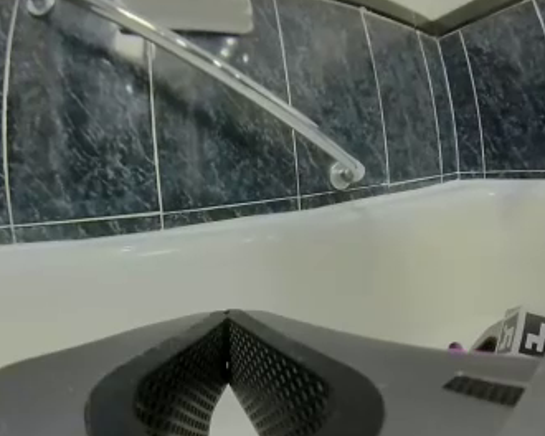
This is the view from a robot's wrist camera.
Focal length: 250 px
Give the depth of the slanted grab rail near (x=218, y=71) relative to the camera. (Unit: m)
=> 0.267 m
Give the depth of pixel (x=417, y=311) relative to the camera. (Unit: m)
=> 0.493 m
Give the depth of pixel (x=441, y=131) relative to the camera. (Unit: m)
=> 0.617 m
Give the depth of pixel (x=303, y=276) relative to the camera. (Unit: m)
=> 0.396 m
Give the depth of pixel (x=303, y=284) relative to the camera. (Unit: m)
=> 0.394 m
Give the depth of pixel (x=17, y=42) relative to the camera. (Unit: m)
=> 0.189 m
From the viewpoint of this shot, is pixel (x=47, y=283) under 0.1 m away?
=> No
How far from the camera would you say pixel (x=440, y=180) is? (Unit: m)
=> 0.629 m
